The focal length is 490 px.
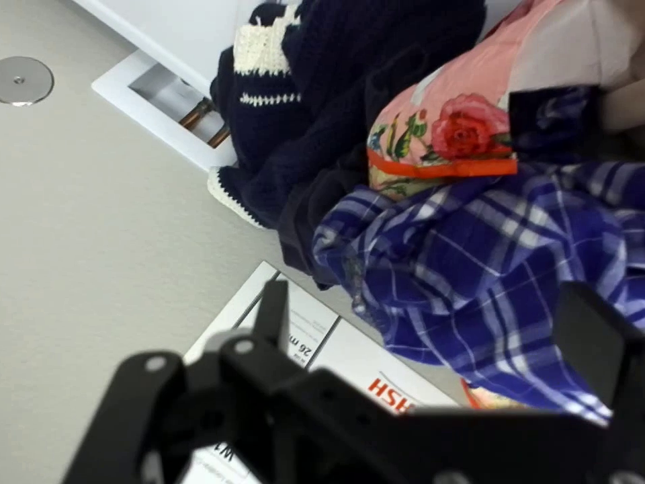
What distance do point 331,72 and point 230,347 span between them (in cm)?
36.0

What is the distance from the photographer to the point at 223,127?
33.86 inches

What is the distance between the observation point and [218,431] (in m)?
0.116

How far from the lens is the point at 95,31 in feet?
2.805

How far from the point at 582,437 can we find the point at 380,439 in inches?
1.55

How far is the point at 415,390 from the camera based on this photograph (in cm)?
75.4

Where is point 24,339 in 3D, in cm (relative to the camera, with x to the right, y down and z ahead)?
(-39.0, 12.7, 65.0)

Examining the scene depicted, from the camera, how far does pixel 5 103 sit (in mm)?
770

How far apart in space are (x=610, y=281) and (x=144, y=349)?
0.603 metres

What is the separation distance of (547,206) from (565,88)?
0.370 feet

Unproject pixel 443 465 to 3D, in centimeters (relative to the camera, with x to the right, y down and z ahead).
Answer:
(1.8, 3.3, 7.3)

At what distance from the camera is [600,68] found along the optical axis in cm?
31.4

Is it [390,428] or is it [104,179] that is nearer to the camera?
[390,428]

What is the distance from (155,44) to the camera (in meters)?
0.708

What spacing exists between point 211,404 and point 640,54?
33.9 centimetres

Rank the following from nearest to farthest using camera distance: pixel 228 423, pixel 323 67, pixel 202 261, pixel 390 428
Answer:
pixel 390 428
pixel 228 423
pixel 323 67
pixel 202 261

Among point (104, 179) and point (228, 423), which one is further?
point (104, 179)

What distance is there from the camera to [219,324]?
2.375 feet

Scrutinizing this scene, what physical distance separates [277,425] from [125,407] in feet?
0.095

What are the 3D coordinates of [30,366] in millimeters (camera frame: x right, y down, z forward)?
(-376, 161, 638)

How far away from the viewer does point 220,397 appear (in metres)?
0.113

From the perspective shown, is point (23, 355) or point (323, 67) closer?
point (323, 67)

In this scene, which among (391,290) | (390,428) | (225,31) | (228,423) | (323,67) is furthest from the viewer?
(225,31)
